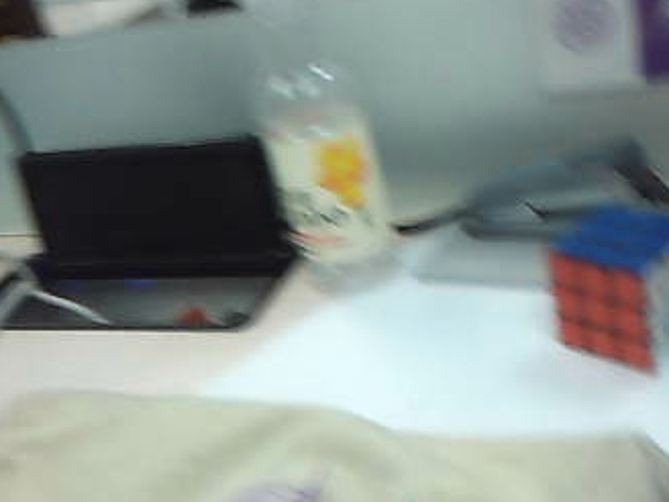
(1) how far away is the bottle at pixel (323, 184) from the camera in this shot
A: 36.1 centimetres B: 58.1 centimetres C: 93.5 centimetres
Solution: B
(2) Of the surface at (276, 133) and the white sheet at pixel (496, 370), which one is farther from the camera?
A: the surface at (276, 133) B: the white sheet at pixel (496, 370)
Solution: A
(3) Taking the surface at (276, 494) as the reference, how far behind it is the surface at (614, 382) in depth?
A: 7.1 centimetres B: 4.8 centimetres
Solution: A
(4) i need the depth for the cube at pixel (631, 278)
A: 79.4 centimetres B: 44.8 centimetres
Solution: B
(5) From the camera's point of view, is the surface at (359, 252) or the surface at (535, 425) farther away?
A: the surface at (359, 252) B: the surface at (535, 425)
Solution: A
